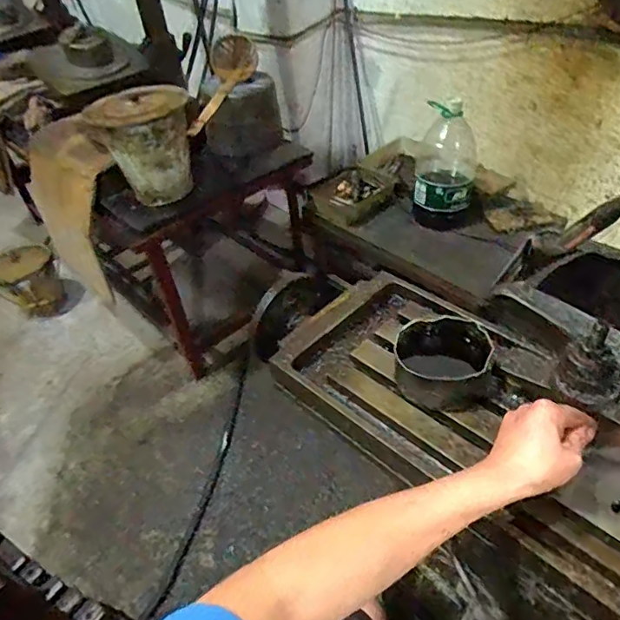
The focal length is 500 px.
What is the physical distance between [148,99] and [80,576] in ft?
4.211

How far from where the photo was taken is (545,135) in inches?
65.47

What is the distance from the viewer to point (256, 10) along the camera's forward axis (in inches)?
88.06

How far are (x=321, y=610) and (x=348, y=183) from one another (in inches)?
59.59

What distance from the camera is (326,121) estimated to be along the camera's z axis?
2.160 meters

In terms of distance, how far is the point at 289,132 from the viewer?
7.015 feet

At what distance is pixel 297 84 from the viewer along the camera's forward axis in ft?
6.675

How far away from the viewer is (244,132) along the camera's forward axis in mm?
1555

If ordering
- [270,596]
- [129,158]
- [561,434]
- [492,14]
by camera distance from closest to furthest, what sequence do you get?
[270,596] → [561,434] → [129,158] → [492,14]

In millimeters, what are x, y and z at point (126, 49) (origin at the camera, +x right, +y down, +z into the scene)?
(-539, -763, 1494)

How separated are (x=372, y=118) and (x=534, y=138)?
721mm

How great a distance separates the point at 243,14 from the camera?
7.409ft

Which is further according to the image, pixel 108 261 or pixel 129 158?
pixel 108 261

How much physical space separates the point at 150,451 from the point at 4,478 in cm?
45.6

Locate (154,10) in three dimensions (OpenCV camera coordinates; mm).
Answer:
(-530, -1017, 1731)

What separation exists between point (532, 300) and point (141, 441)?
1370 mm

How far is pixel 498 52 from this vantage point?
1.581 meters

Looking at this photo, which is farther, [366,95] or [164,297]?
[366,95]

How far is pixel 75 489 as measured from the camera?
5.052ft

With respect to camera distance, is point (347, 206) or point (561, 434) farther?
point (347, 206)

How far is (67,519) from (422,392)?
1.330m

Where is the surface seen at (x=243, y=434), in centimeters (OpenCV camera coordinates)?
(-21.4, 40.2, 161.9)

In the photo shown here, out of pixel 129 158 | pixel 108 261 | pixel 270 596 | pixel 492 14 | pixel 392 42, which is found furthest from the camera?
pixel 108 261
